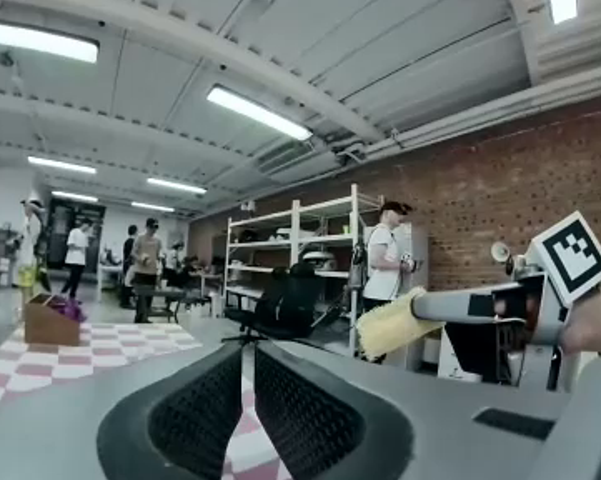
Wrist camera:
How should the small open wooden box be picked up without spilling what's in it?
Grip it firmly and keep it level.

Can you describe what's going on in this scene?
The view is from a gripper in a large workshop-like room with a brick wall and long ceiling lights. Several people are standing around in the background, near shelves and an office chair. On the right is another device with a black-and-white square marker and a pale yellow, fuzzy-looking piece at its end.

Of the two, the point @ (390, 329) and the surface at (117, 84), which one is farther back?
The surface at (117, 84).

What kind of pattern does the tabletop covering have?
The tabletop has a checkered pattern in pink and white.

